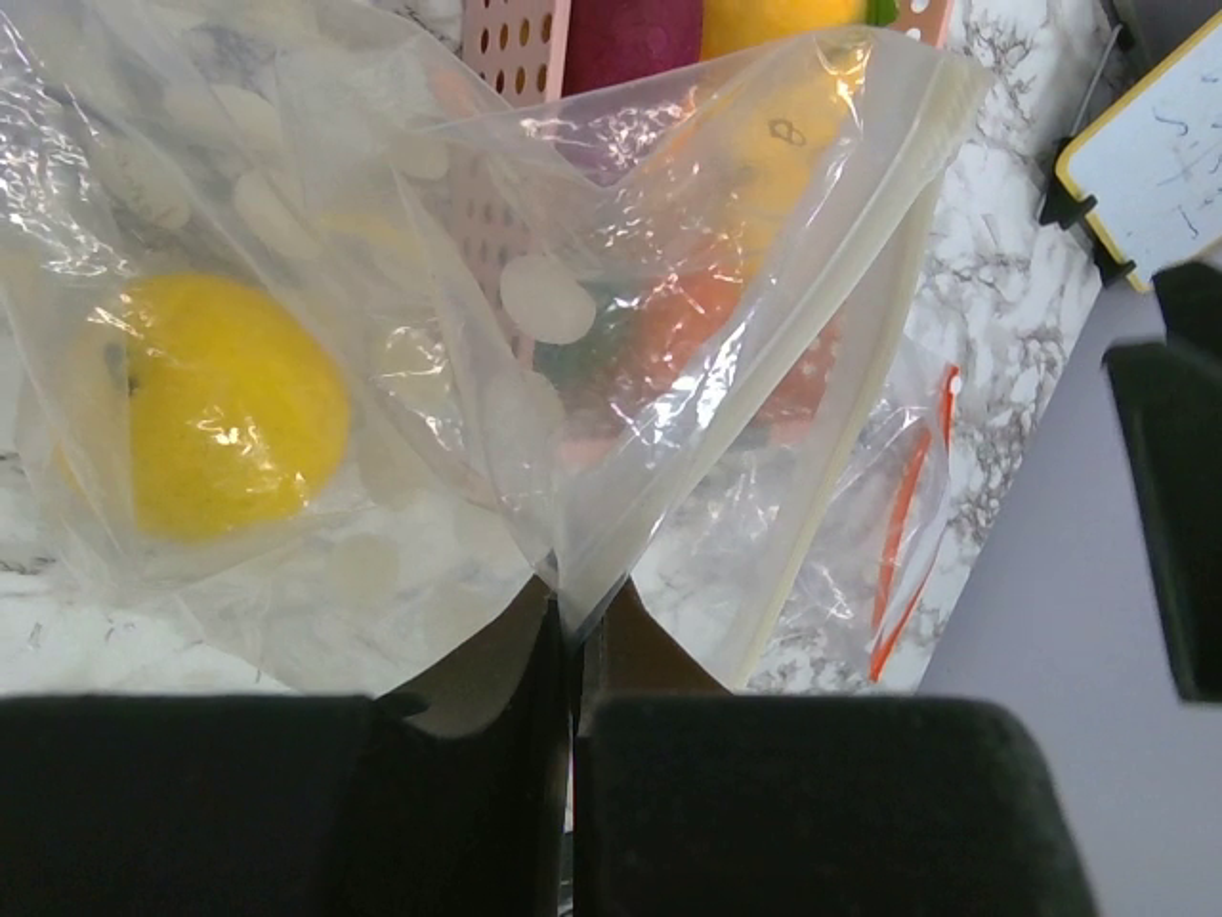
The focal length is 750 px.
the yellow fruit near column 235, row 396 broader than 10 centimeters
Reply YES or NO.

NO.

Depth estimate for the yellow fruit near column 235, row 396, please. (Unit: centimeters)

23.1

